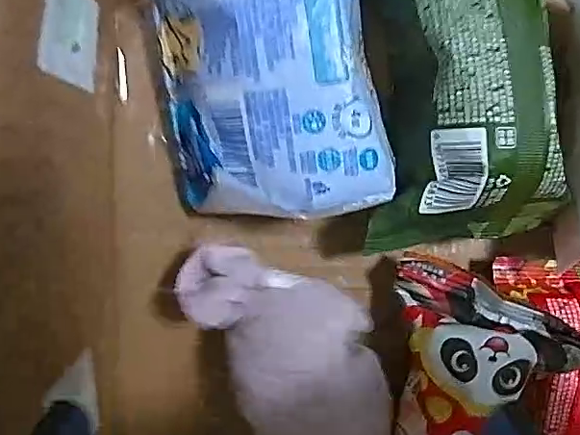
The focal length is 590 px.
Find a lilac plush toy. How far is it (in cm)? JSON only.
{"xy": [301, 391], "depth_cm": 17.6}
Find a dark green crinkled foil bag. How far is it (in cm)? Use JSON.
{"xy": [465, 92], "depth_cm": 16.2}
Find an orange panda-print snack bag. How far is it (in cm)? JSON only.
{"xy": [460, 371], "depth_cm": 17.6}
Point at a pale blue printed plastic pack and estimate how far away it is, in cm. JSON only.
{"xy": [267, 63], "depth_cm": 16.0}
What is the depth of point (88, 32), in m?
0.159
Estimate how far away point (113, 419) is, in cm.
20.1
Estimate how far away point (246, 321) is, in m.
0.177
